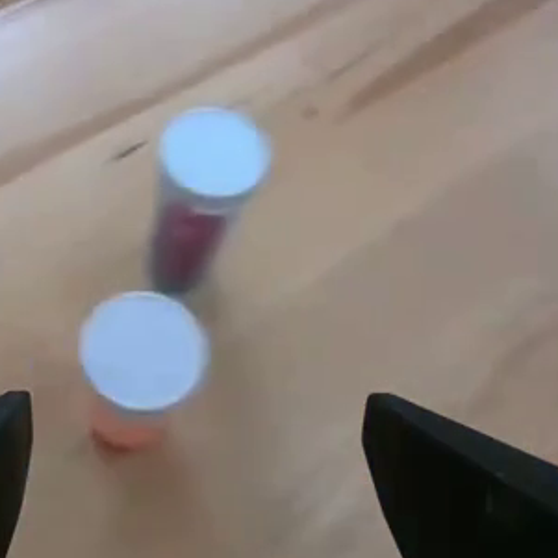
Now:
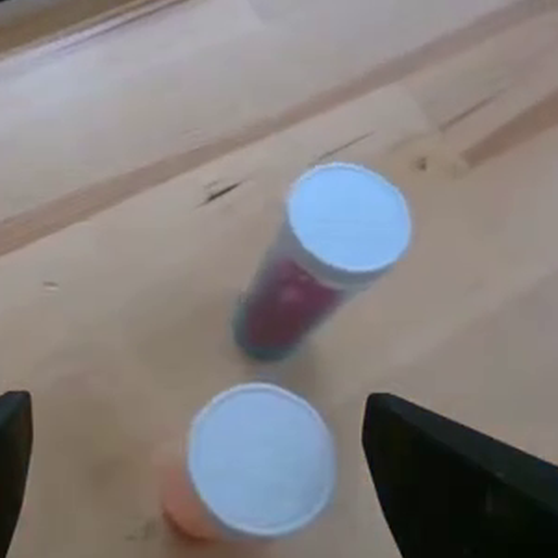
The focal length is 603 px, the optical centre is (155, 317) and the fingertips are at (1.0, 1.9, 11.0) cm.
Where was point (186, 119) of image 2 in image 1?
[97, 85]
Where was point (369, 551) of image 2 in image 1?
[263, 445]
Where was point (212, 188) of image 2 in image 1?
[123, 146]
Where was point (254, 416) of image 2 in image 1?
[138, 320]
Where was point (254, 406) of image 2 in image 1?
[138, 310]
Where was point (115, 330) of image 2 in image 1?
[40, 279]
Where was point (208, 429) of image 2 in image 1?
[100, 333]
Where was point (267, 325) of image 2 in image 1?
[166, 259]
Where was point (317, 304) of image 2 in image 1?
[206, 236]
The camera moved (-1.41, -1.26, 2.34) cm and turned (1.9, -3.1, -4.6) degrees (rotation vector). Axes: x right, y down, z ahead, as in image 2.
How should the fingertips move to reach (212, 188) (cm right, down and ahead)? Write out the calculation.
In image 1: (123, 146)
Lens distortion: small
Without the rotation = (123, 146) rotated by (-1.9, 3.1, 4.6) degrees = (169, 167)
Parallax in x = 169 - 212 = -43 px
Pixels from centre = 169 - 155 = 14 px
Depth = (focal length * move right - pixels from centre * move ahead) / parallax = (603 * (-1.41) - 14 * 2.34) / (-43) = (-850.23 - 32.76) / (-43) = -882.99 / (-43) = 20.5 cm
Right of the camera = (x - centre x) * depth / focal length = (212 - 155) * 20.5 / 603 = 1.9 cm
Down from the camera = (y - centre y) * depth / focal length = (188 - 317) * 20.5 / 603 = -4.4 cm
Offset = (right, down, depth) - fingertips = (1.9, -4.4, 20.5) - (1.0, 1.9, 11.0) = (0.9, -6.3, 9.5) cm
If I closed now, would that point be between the fingertips? no
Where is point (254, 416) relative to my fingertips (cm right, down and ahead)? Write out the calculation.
In image 1: (138, 320)
Lens distortion: small
Without the rotation = (138, 320) rotated by (-1.9, 3.1, 4.6) degrees = (170, 340)
Parallax in x = 170 - 254 = -84 px
Pixels from centre = 170 - 155 = 15 px
Depth = (focal length * move right - pixels from centre * move ahead) / parallax = (603 * (-1.41) - 15 * 2.34) / (-84) = (-850.23 - 35.1) / (-84) = -885.33 / (-84) = 10.5 cm
Right of the camera = (x - centre x) * depth / focal length = (254 - 155) * 10.5 / 603 = 1.7 cm
Down from the camera = (y - centre y) * depth / focal length = (416 - 317) * 10.5 / 603 = 1.7 cm
Offset = (right, down, depth) - fingertips = (1.7, 1.7, 10.5) - (1.0, 1.9, 11.0) = (0.7, -0.2, -0.5) cm
If I closed now, would that point be between the fingertips? yes
